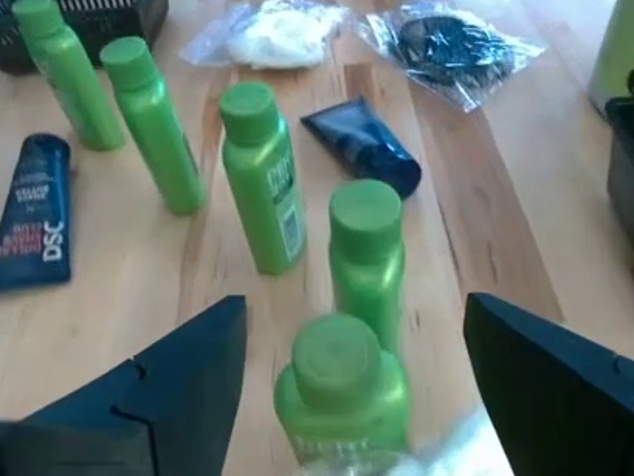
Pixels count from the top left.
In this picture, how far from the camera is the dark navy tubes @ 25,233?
277 mm

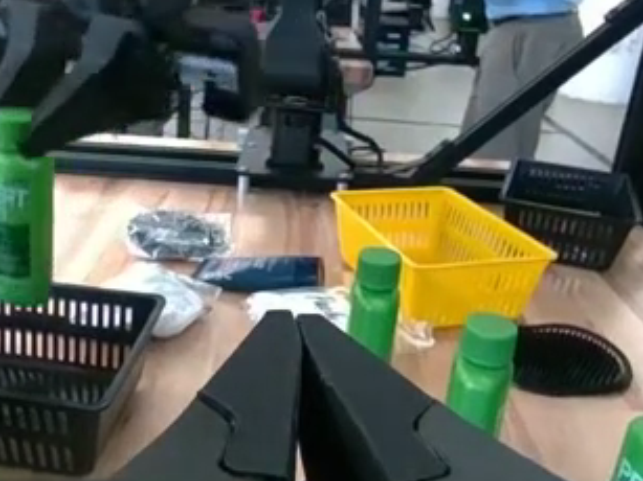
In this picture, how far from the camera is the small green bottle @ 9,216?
301 mm

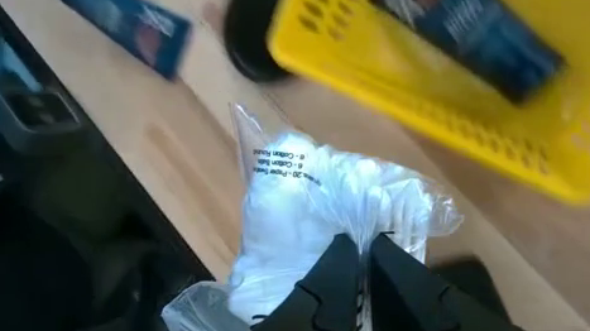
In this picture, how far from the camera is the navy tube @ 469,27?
179 mm

